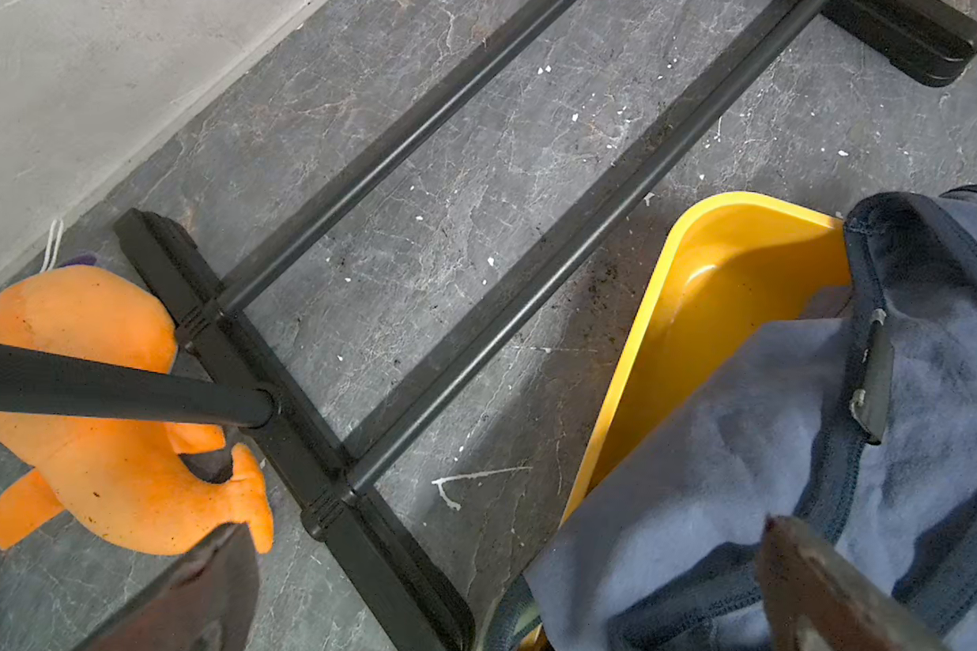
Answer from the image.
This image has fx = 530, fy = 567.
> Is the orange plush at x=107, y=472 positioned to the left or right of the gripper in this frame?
Left
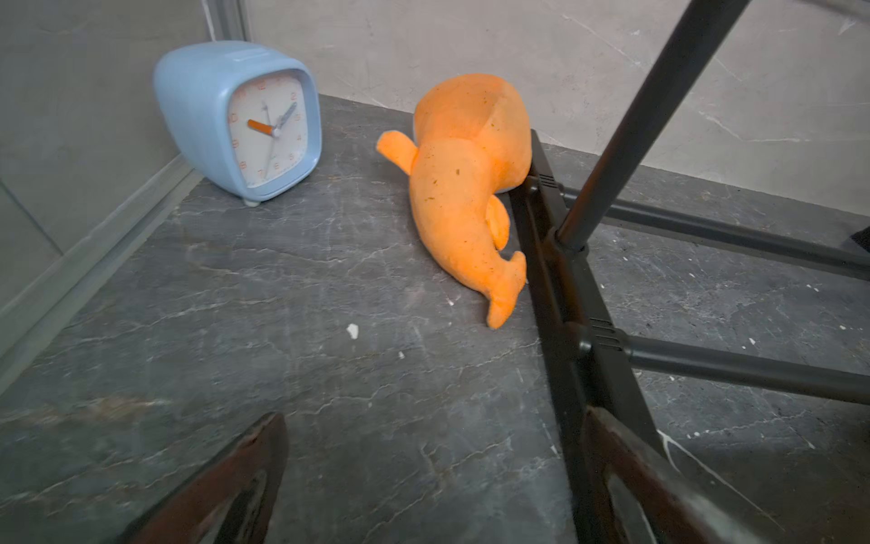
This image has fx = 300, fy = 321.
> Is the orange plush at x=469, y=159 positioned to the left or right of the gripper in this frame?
Right
